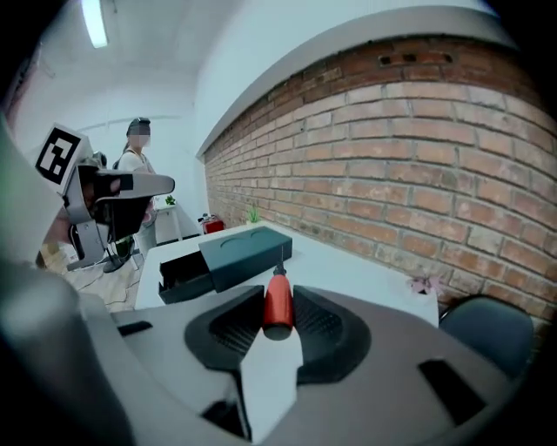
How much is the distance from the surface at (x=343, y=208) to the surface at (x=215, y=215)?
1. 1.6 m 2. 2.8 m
1

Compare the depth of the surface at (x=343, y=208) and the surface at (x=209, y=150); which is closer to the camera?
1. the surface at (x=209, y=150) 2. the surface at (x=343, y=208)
2

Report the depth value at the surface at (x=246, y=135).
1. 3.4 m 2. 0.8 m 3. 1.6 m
2

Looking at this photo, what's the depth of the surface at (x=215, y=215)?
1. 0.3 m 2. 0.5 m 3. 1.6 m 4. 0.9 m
3

